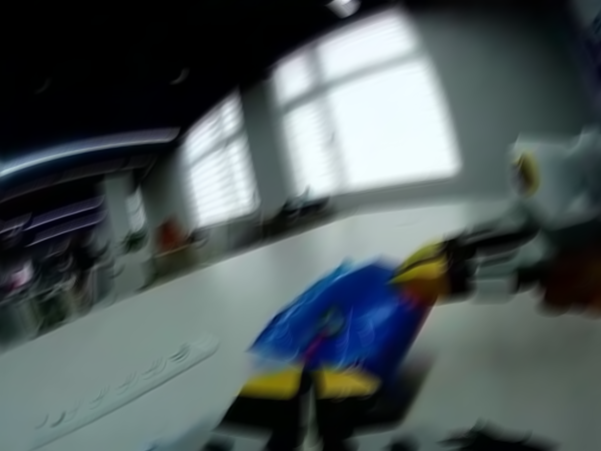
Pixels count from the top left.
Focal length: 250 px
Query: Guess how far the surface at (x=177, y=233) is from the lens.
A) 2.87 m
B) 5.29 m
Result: A
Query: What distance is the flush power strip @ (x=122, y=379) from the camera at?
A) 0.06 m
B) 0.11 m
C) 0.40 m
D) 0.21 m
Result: D
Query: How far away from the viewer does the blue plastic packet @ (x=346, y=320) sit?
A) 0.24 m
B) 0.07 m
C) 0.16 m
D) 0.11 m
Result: C
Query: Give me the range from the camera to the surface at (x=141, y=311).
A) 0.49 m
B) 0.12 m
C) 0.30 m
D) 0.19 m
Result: A
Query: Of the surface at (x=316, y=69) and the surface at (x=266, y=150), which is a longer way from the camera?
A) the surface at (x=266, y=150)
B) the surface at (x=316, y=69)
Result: A
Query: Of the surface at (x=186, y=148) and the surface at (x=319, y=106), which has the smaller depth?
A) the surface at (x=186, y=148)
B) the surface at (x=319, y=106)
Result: B
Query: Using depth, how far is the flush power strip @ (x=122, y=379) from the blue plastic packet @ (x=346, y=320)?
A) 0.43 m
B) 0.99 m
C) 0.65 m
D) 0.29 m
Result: D
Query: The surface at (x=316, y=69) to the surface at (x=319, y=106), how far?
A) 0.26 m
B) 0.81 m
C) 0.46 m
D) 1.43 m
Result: C
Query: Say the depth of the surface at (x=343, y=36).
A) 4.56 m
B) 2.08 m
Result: B
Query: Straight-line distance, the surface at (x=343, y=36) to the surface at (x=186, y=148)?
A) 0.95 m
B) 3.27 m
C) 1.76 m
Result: B
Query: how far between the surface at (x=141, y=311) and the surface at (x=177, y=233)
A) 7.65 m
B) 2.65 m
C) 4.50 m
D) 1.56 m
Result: B
